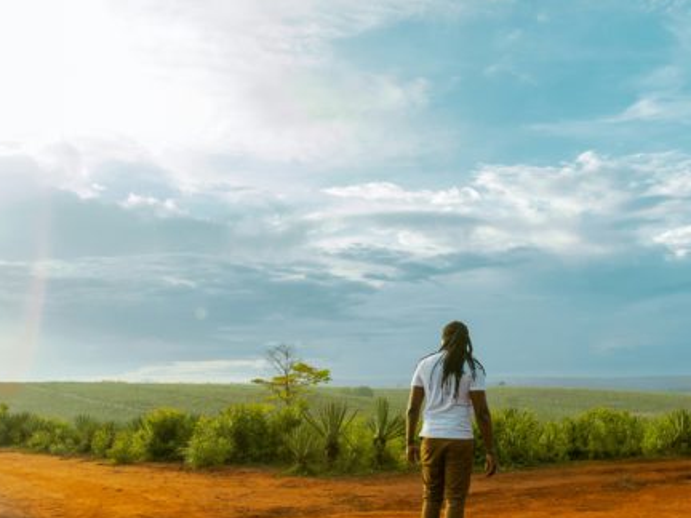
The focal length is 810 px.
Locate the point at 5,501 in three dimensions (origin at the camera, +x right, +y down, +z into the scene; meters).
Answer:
(-6.44, 4.69, 15.62)

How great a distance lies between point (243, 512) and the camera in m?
13.7

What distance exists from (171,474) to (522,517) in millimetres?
9025

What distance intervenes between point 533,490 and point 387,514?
13.5 feet

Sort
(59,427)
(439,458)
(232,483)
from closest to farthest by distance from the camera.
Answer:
(439,458) < (232,483) < (59,427)

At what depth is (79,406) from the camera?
57094mm

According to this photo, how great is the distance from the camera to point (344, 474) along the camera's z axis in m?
17.6

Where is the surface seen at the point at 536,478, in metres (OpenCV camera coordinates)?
(4.25, 4.91, 17.20)

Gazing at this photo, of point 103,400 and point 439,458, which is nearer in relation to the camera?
point 439,458

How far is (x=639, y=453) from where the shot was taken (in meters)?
21.2

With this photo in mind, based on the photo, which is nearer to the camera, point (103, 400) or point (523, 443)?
point (523, 443)

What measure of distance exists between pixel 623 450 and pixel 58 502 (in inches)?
553

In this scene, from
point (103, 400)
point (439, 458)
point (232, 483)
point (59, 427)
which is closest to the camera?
point (439, 458)

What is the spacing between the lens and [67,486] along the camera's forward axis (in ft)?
57.3

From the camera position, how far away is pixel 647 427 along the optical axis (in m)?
22.1

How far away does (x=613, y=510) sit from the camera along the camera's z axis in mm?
13569

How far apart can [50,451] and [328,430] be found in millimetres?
11531

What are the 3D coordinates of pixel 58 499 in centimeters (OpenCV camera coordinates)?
(-549, 471, 1570)

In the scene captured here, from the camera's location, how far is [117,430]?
81.7ft

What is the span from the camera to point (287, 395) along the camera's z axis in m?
25.4

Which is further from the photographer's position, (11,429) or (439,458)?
(11,429)

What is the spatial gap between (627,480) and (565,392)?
6133cm

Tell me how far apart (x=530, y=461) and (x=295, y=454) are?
5.78 meters
